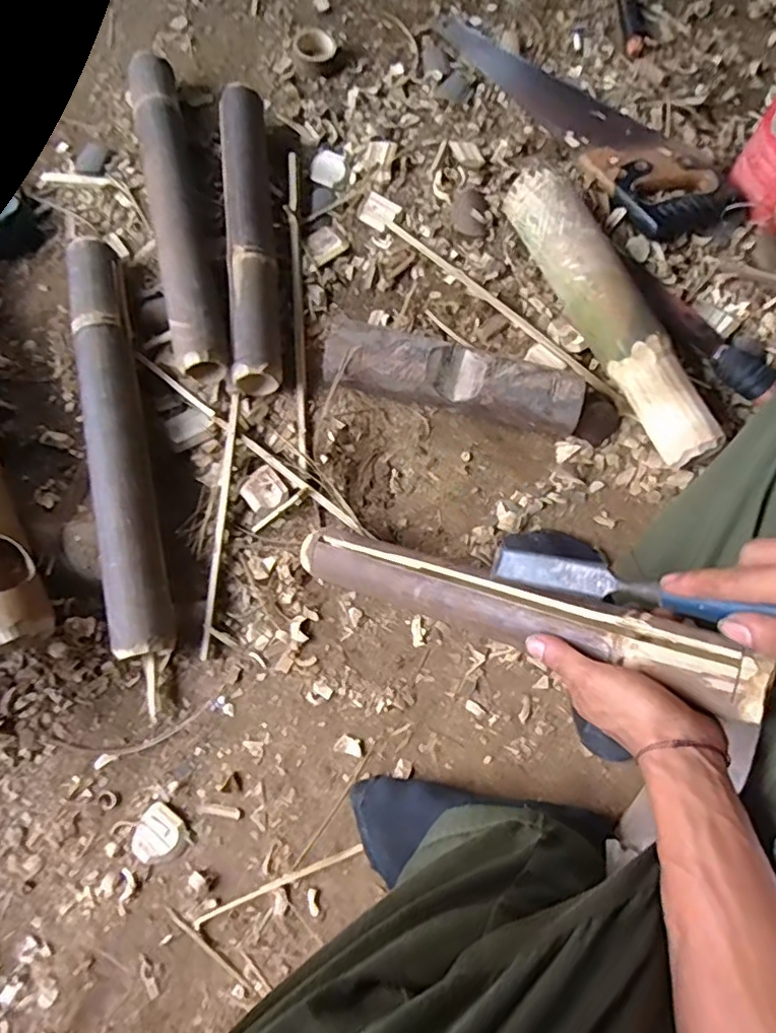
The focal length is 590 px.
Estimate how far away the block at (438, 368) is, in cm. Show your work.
Opposite edges: (323, 347), (583, 408)
Real size: about 28.8 cm
Apparent size = sqrt((583 - 323)^2 + (408 - 347)^2) = 267 px
Distance from the camera = focal length * real size / apparent size = 590 * 28.8 / 267 = 63.6 cm
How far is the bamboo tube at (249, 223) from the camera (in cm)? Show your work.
Opposite edges: (244, 86), (259, 397)
Real size: about 36.1 cm
Apparent size = sqrt((259 - 244)^2 + (397 - 86)^2) = 311 px
Distance from the camera = focal length * real size / apparent size = 590 * 36.1 / 311 = 68.5 cm
